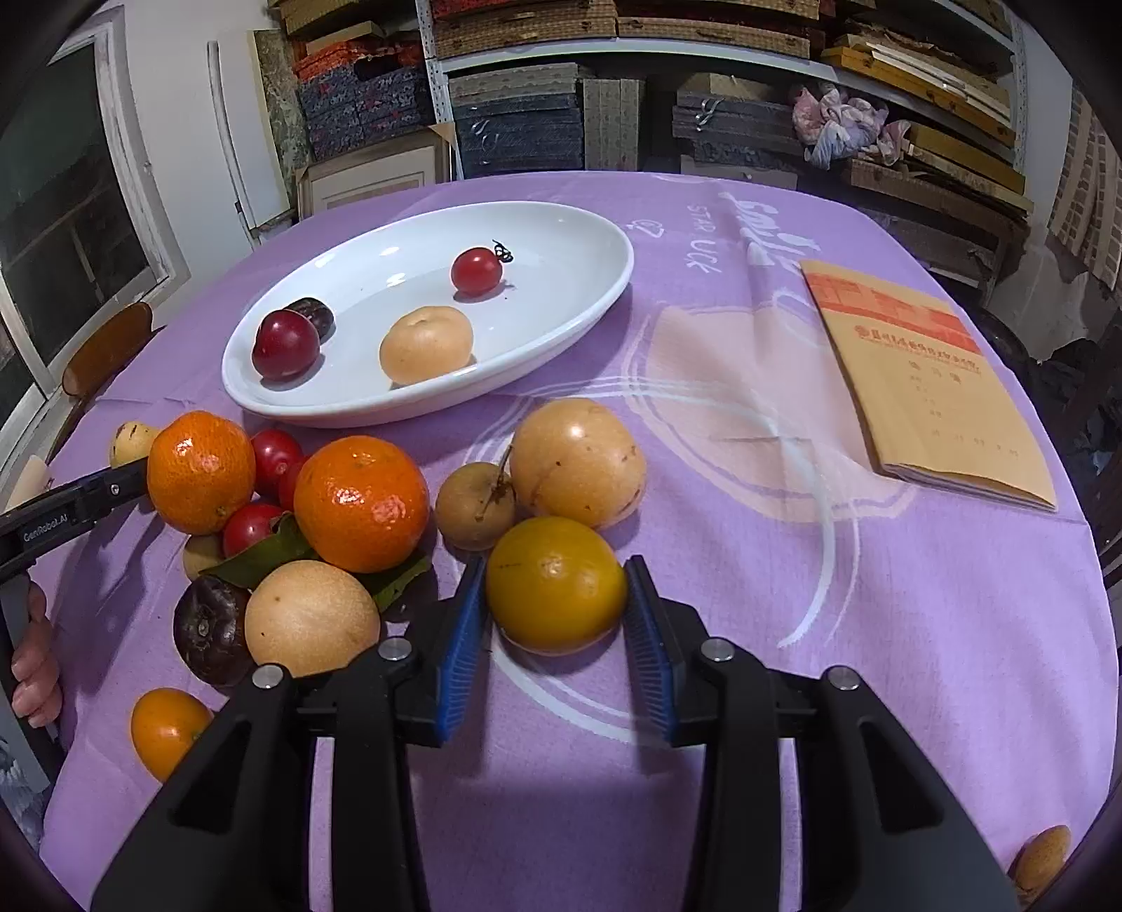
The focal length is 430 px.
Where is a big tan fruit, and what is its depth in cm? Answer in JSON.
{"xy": [577, 461], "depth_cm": 11.9}
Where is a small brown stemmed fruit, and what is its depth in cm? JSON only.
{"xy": [475, 507], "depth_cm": 13.0}
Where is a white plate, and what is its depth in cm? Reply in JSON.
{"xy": [597, 309], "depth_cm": 17.3}
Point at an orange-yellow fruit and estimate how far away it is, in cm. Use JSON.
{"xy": [556, 583], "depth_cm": 10.1}
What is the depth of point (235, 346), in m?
0.21
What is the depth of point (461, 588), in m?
0.10
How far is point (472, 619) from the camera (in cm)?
9.7
